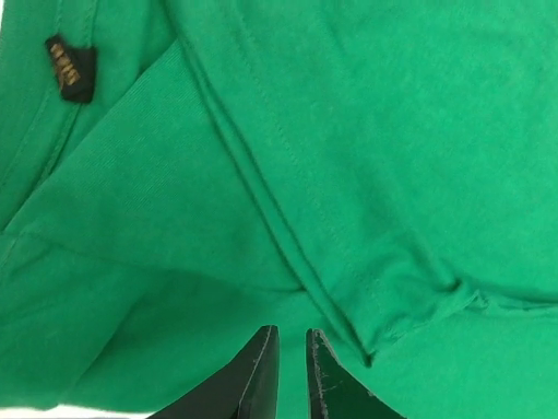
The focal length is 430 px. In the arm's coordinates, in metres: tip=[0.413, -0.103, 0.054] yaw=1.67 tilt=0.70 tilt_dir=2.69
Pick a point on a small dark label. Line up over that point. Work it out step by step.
Small dark label: at (73, 62)
Where the gripper would land: (259, 303)
Gap right in the image ≈ -0.059 m
Gap up in the image ≈ 0.088 m
Image right, in the arm's axes = (cos(yaw), sin(yaw)) = (cos(1.67), sin(1.67)) = (-0.099, 0.995)
Image up, in the arm's axes = (-sin(yaw), cos(yaw)) = (-0.995, -0.099)
Move = gap right × image right + gap up × image up = -0.059 × (-0.099, 0.995) + 0.088 × (-0.995, -0.099) = (-0.082, -0.067) m
Target = tip + move = (0.413, -0.103) + (-0.082, -0.067) = (0.331, -0.170) m
Distance to move = √((-0.082)² + (-0.067)²) = 0.106 m
Already lined up (within 0.02 m)? 0.106 ≥ 0.02, so no
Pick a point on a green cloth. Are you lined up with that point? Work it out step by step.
Green cloth: at (418, 179)
Where the gripper would land: (259, 303)
Gap right in the image ≈ 0.081 m
Gap up in the image ≈ 0.050 m
Image right, in the arm's axes = (cos(yaw), sin(yaw)) = (cos(1.67), sin(1.67)) = (-0.099, 0.995)
Image up, in the arm's axes = (-sin(yaw), cos(yaw)) = (-0.995, -0.099)
Move = gap right × image right + gap up × image up = 0.081 × (-0.099, 0.995) + 0.050 × (-0.995, -0.099) = (-0.058, 0.076) m
Target = tip + move = (0.413, -0.103) + (-0.058, 0.076) = (0.355, -0.027) m
Distance to move = √((-0.058)² + 0.076²) = 0.096 m
Lined up (within 0.02 m)? 0.096 ≥ 0.02, so no
